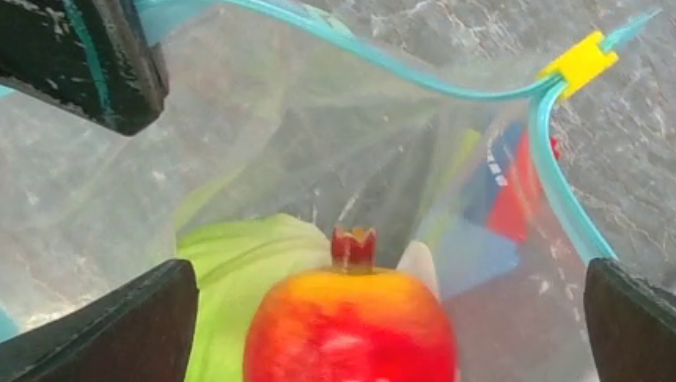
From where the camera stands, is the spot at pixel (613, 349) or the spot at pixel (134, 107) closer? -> The spot at pixel (613, 349)
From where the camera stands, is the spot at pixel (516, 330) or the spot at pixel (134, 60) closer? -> The spot at pixel (134, 60)
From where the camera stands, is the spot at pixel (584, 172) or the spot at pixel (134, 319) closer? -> The spot at pixel (134, 319)
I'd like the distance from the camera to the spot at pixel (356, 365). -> 20.7 cm
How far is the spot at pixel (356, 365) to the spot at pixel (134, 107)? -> 10.4 cm
